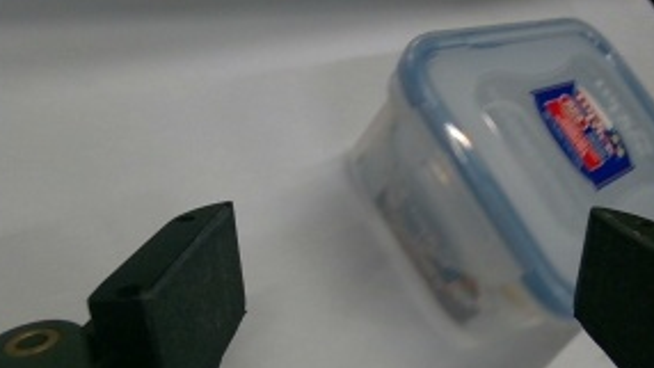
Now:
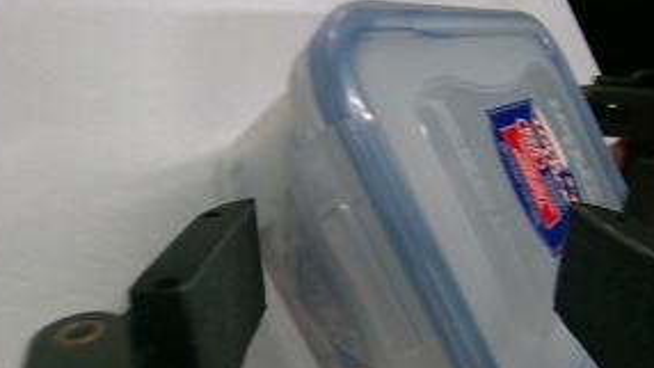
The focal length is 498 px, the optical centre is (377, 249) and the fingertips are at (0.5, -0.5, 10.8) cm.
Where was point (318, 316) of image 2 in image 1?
[424, 246]
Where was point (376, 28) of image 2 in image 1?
[439, 48]
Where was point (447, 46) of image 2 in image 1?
[497, 52]
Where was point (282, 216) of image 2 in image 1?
[392, 179]
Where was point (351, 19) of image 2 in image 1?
[421, 45]
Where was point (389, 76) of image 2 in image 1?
[452, 77]
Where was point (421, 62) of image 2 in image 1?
[476, 65]
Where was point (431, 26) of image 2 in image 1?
[483, 40]
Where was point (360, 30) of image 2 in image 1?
[428, 51]
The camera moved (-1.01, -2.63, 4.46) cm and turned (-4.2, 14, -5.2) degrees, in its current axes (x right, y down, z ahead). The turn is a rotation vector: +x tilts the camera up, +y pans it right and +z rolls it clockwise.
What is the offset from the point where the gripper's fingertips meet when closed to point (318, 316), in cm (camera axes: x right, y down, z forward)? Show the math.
Same point in image 1: (424, 246)
Lens distortion: small
Without the rotation = (424, 246) rotated by (4.2, -14, 5.2) degrees = (303, 208)
Shift in y = 208 - 316 = -108 px
Pixels from centre = 208 - 249 = -41 px
Depth = (focal length * move down - pixels from centre * move ahead) / shift = (498 * (-2.63) - (-41) * 4.46) / (-108) = (-1309.74 - (-182.86)) / (-108) = -1126.88 / (-108) = 10.4 cm
Right of the camera = (x - centre x) * depth / focal length = (318 - 377) * 10.4 / 498 = -1.2 cm
Down from the camera = (y - centre y) * depth / focal length = (316 - 249) * 10.4 / 498 = 1.4 cm
From the fingertips = (right, down, depth) - fingertips = (-1.2, 1.4, 10.4) - (0.5, -0.5, 10.8) = (-1.7, 1.9, -0.4) cm
If I closed now, would that point be between the fingertips? maybe
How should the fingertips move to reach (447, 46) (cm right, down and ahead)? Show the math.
Same point in image 1: (497, 52)
Lens distortion: small
Without the rotation = (497, 52) rotated by (4.2, -14, 5.2) degrees = (394, 22)
Shift in x = 394 - 447 = -53 px
Pixels from centre = 394 - 377 = 17 px
Depth = (focal length * move right - pixels from centre * move ahead) / shift = (498 * (-1.01) - 17 * 4.46) / (-53) = (-502.98 - 75.82) / (-53) = -578.8 / (-53) = 10.9 cm
Right of the camera = (x - centre x) * depth / focal length = (447 - 377) * 10.9 / 498 = 1.5 cm
Down from the camera = (y - centre y) * depth / focal length = (46 - 249) * 10.9 / 498 = -4.4 cm
From the fingertips = (right, down, depth) - fingertips = (1.5, -4.4, 10.9) - (0.5, -0.5, 10.8) = (1.0, -3.9, 0.1) cm
If I closed now, would that point be between the fingertips? no
